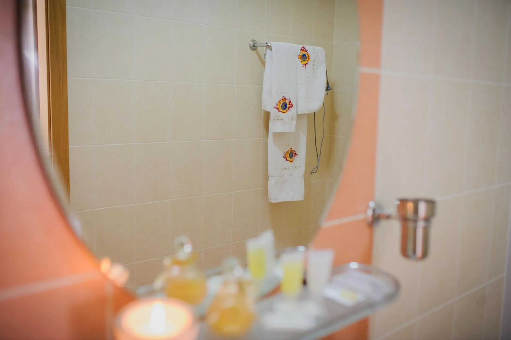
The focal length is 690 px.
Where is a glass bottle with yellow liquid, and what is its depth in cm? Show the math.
Location: (232, 302)
Edges: (228, 335), (237, 260)
Size in pixels = sqrt((237 - 228)**2 + (335 - 260)**2) = 76 px
Actual size ~ 11.5 cm
Depth = focal length * actual size / size in pixels = 690 * 11.5 / 76 = 104.4 cm
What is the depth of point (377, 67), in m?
1.354
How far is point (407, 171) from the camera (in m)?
1.479
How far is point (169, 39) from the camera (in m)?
0.994
